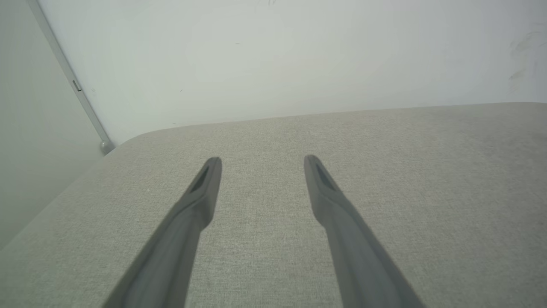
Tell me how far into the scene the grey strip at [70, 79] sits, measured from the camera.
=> 649 millimeters
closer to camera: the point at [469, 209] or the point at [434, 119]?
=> the point at [469, 209]
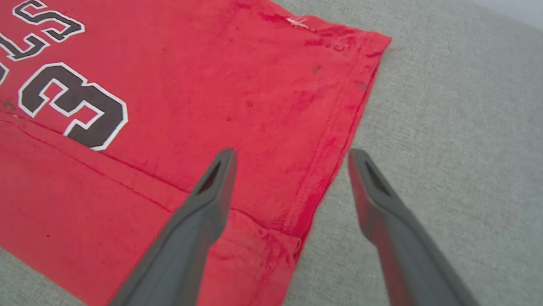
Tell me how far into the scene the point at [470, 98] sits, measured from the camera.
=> 224 millimeters
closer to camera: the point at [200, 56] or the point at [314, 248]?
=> the point at [314, 248]
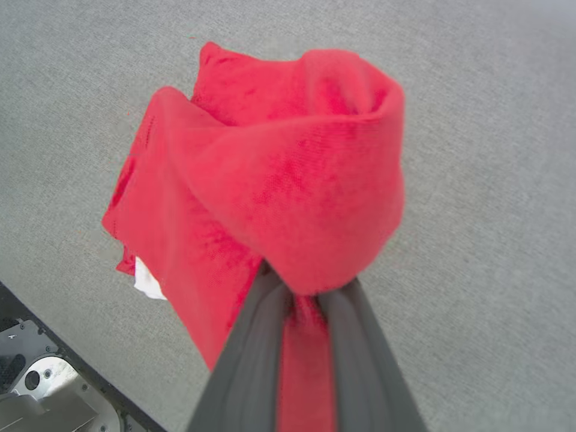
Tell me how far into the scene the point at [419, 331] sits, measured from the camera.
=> 206 millimeters
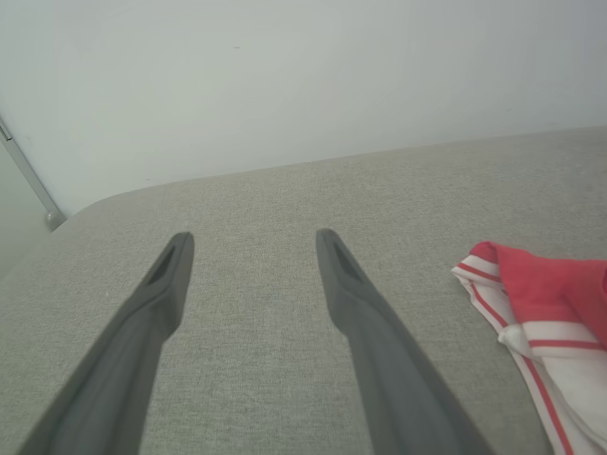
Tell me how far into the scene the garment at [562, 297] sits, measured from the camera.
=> 177 millimeters
